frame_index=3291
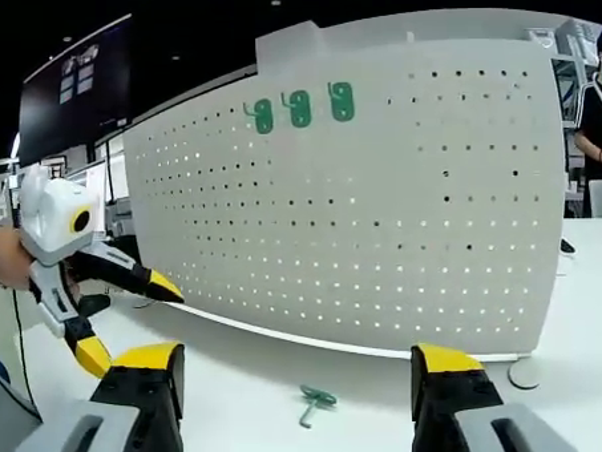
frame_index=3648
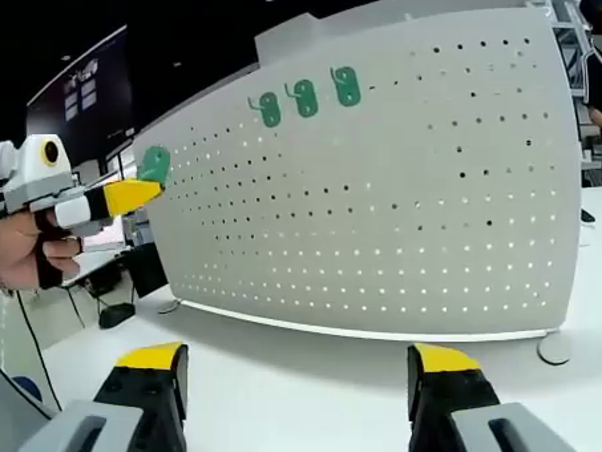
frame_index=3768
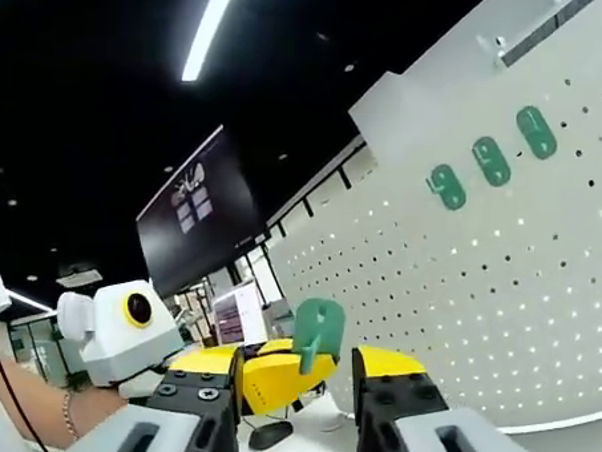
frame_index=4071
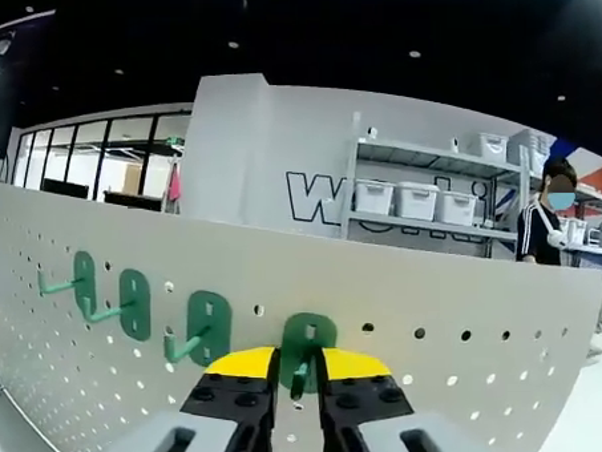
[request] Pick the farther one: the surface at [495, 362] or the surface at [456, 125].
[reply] Looks like the surface at [456, 125].
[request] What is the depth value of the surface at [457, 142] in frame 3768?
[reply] It's roughly 22.2 centimetres from the lens.
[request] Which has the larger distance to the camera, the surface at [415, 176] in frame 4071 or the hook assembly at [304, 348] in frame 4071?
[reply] The surface at [415, 176] in frame 4071 is the farther one.
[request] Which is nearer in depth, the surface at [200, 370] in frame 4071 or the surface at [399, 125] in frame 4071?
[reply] The surface at [200, 370] in frame 4071, it seems.
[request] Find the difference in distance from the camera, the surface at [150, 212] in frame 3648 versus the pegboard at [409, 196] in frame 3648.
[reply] Approximately 25.4 centimetres.
